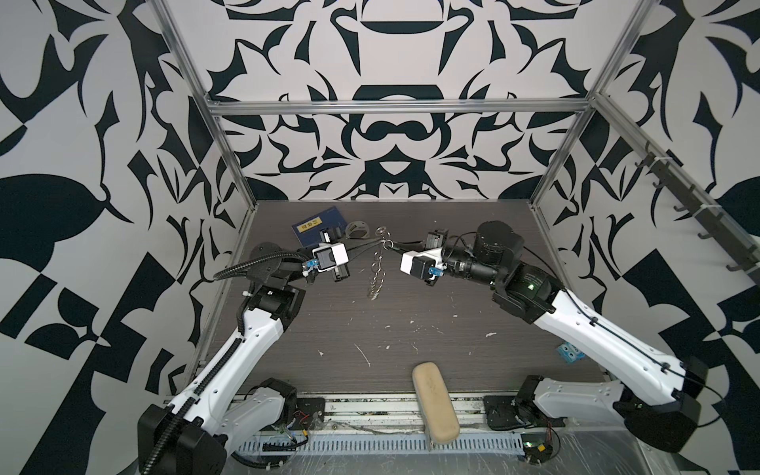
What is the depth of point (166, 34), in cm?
77.5
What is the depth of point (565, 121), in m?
1.010
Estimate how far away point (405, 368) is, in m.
0.827
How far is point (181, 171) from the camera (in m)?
0.852
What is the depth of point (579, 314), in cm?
44.8
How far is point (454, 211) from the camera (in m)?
1.221
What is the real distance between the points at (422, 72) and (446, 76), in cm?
7.4
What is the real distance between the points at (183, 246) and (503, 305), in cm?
85.7
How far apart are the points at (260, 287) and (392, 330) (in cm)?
46.8
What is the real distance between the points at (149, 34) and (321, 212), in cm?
68.9
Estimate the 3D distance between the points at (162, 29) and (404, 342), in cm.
105.1
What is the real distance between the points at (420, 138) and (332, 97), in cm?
32.7
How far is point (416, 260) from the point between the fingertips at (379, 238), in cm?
11.9
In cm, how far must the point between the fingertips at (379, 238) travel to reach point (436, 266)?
13.5
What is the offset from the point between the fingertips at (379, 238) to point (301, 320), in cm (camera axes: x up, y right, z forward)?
-15.9, -15.0, 1.2
